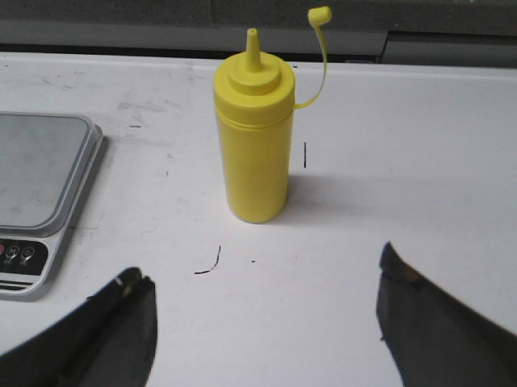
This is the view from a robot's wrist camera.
remaining gripper advance to the scale at 49,151: 0.300 meters
claw alignment to the bottle at 254,82: left by 0.006 meters / up by 0.040 meters
the scale at 49,151 left or right of hand: left
sensor-to-bottle at 254,82 distance: 0.273 meters
